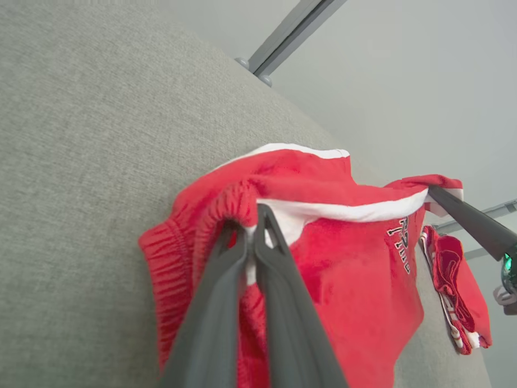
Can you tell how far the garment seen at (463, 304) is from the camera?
14.6 inches
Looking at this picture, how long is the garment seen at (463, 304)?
6.2 inches
